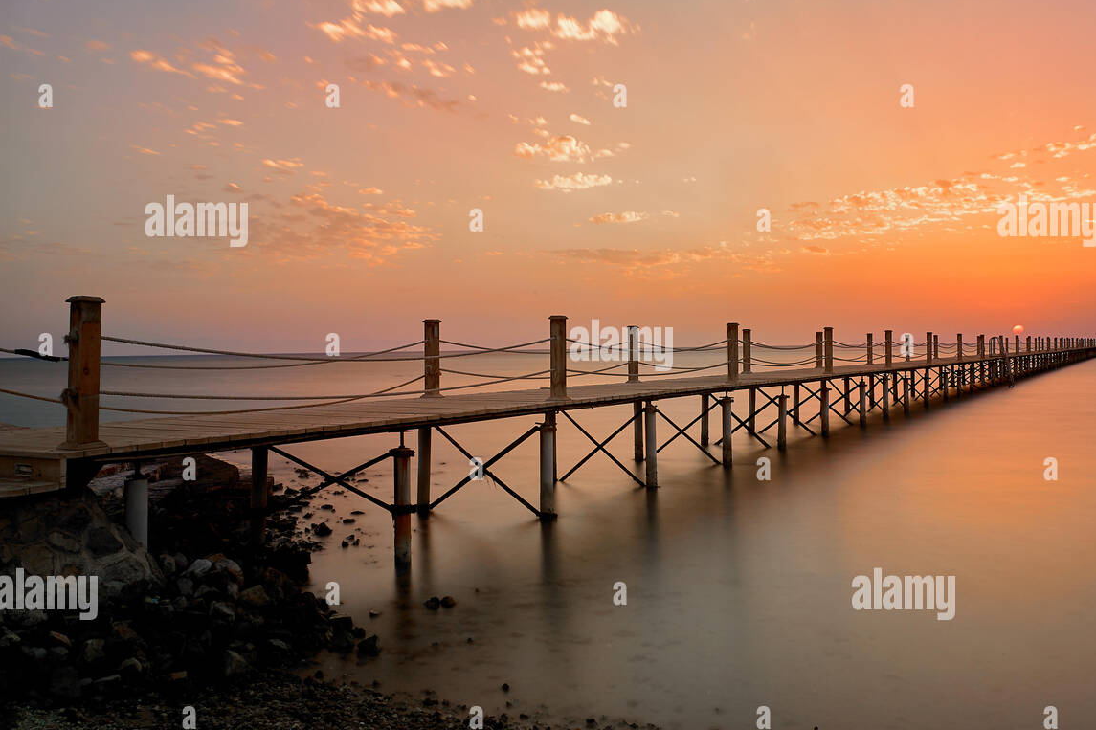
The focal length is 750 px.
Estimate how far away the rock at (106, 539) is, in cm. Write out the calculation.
Endpoints: (85, 542), (123, 542)
Real size ≈ 34.5 cm
Size in the image = 123 - 85 = 38 px
Distance from the camera = focal length * real size / size in the image = 750 * 34.5 / 38 = 680.9 cm
